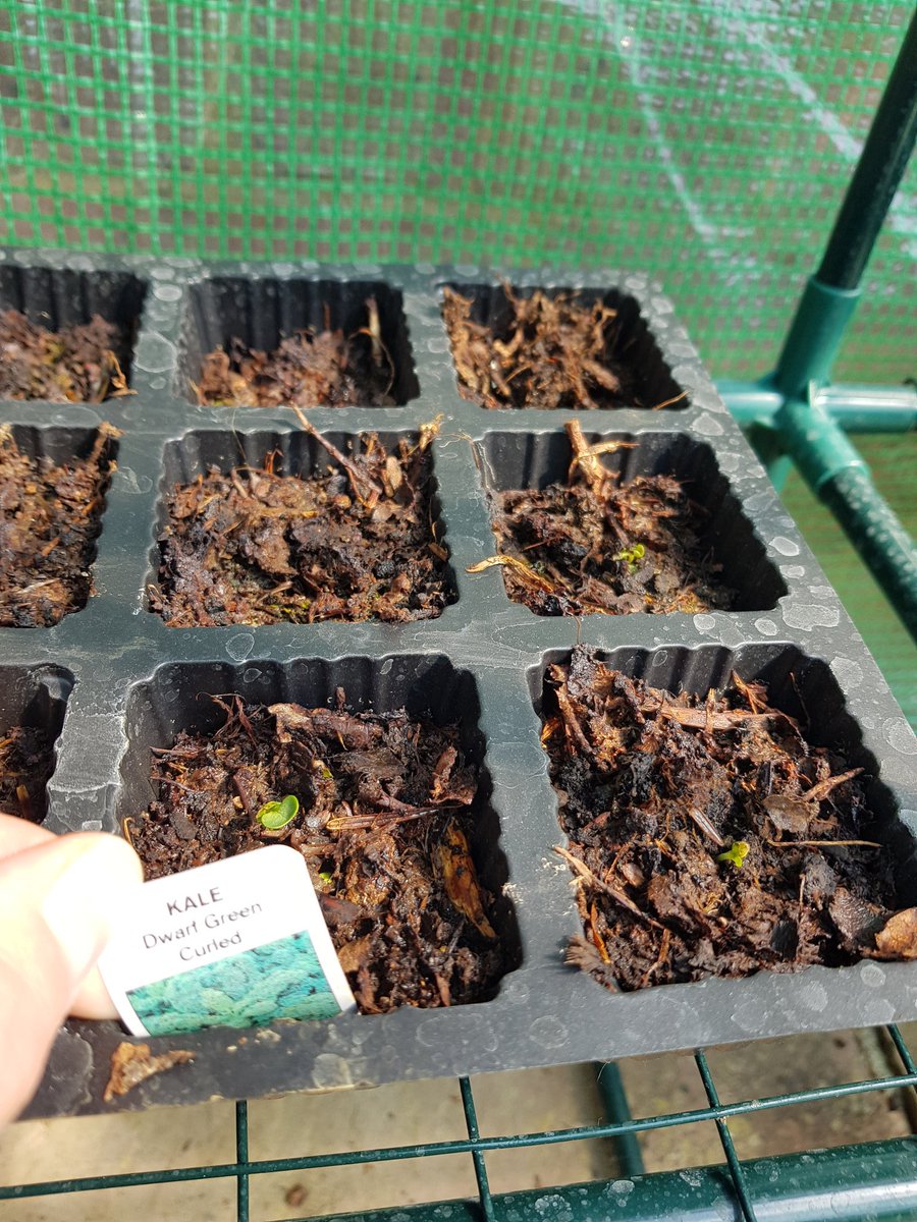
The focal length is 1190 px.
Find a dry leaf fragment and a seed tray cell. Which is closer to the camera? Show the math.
Dry leaf fragment: at (463, 878), depth ≈ 15.8 cm
Seed tray cell: at (652, 459), depth ≈ 21.4 cm
Compare the depths: 15.8 < 21.4
Closer to the camera: dry leaf fragment
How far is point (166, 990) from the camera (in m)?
0.13
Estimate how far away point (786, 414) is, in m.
0.25
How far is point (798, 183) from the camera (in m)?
0.27
